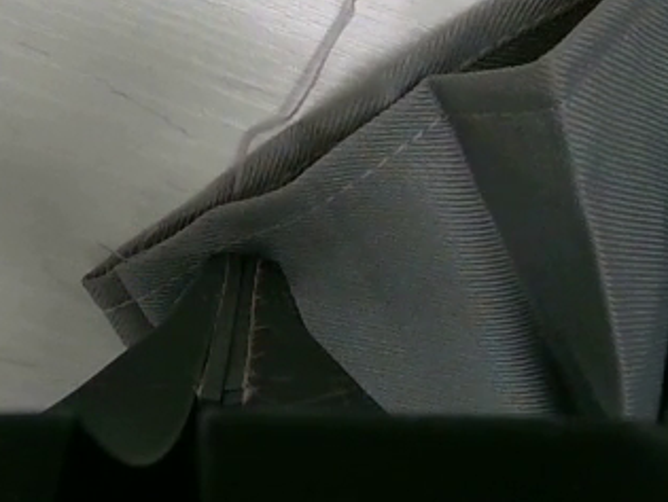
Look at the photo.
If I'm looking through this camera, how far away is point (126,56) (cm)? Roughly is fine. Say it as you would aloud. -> thirteen centimetres
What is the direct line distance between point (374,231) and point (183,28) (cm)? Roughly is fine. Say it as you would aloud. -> five centimetres
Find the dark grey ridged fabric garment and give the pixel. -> (590,195)
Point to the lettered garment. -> lettered garment not visible
